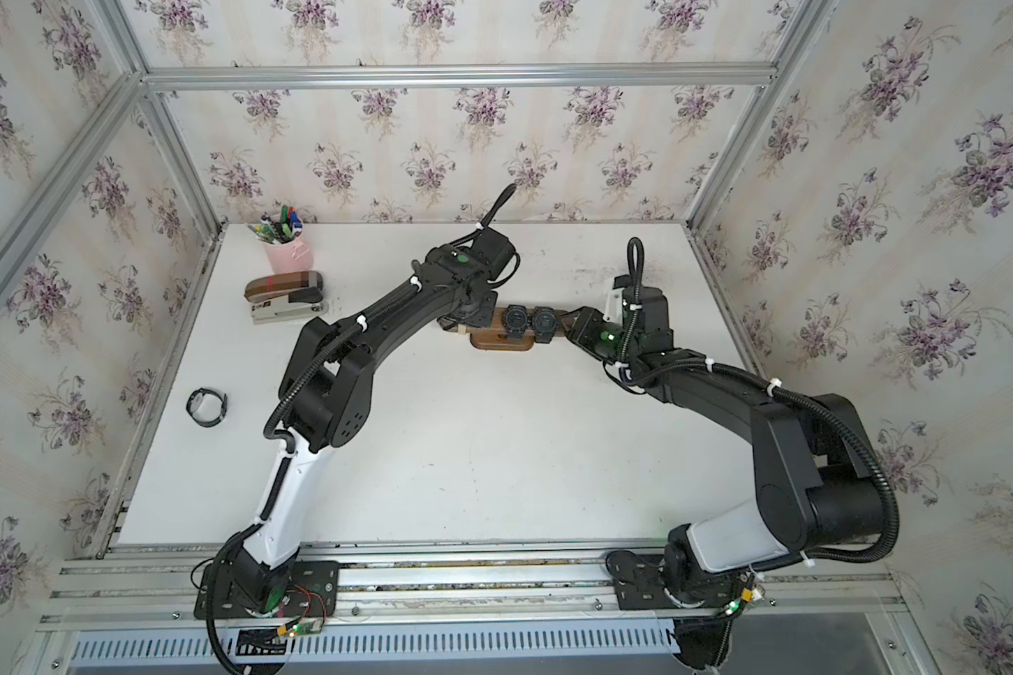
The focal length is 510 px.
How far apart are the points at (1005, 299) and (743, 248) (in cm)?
48.1
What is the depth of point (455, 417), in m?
0.914
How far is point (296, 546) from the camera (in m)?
0.654
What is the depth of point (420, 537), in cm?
78.8
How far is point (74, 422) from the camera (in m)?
0.797
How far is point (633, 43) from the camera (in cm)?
95.0
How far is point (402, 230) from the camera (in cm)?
125.0
